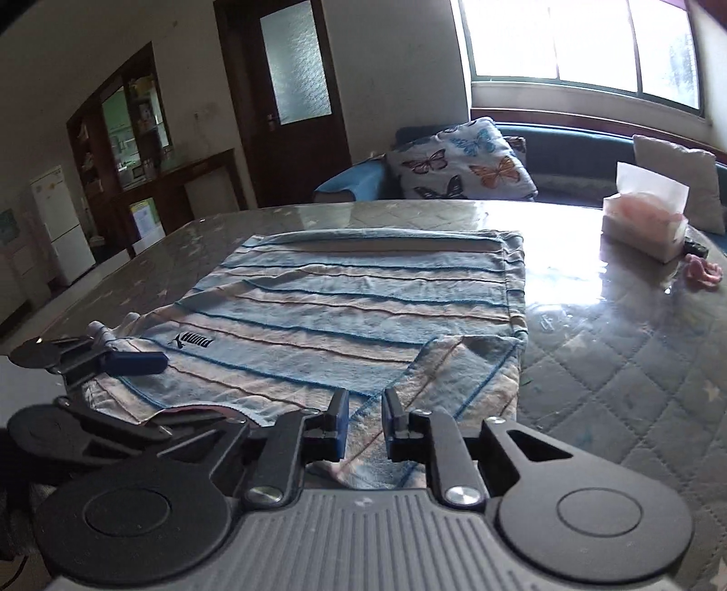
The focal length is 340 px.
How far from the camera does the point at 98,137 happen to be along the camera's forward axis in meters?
2.809

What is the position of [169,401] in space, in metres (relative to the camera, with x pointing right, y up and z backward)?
(-0.169, -0.075, -0.253)

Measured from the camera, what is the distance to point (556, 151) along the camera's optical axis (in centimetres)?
140.9

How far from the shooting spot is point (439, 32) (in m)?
1.361

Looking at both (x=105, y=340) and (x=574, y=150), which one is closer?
(x=105, y=340)

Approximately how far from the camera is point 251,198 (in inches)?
98.17

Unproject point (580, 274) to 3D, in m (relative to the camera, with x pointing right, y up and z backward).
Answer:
(0.244, 0.046, -0.320)

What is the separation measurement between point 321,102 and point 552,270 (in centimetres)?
240.1

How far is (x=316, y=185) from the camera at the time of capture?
2370 millimetres

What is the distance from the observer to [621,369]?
20.4 centimetres

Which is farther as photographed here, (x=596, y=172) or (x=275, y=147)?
(x=275, y=147)

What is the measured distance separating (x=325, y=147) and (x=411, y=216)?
198.5 centimetres

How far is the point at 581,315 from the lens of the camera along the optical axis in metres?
0.265

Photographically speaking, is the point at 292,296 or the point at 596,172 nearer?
the point at 292,296

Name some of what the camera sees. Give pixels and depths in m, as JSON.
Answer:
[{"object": "small puma logo", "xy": [193, 340], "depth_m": 0.331}]

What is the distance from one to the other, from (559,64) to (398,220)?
2462mm

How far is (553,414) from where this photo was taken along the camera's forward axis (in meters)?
0.192

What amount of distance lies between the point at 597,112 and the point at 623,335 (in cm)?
248.7
